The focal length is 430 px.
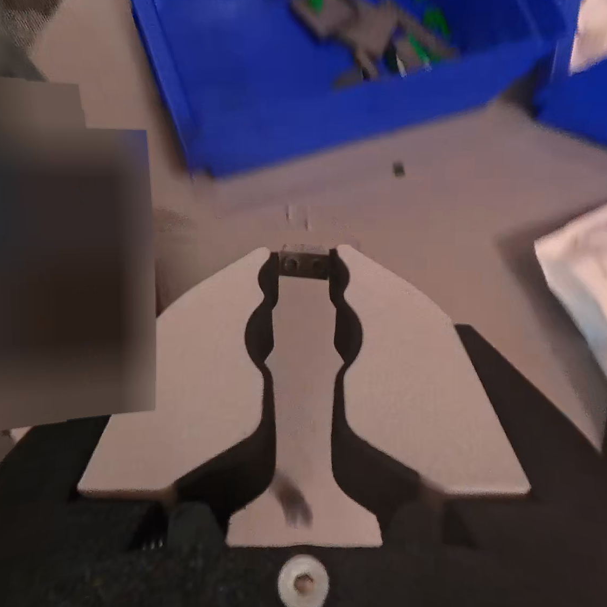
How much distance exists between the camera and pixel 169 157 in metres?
0.351

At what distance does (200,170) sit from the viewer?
0.353 metres

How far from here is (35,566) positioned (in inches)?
2.23

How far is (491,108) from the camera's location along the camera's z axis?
0.402 m

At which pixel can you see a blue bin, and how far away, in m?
(234, 77), 0.371 m

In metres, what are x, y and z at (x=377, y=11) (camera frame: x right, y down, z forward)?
(0.068, -0.274, 0.388)

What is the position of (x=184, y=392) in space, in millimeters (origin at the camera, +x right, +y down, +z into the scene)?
(-22, 16, 80)

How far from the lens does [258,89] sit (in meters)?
0.372

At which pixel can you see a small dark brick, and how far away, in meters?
[302, 265], 0.136 meters

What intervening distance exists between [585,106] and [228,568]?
0.449 meters

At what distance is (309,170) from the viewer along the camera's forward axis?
1.203 feet

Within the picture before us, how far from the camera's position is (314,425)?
1.090 feet

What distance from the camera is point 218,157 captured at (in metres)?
0.309
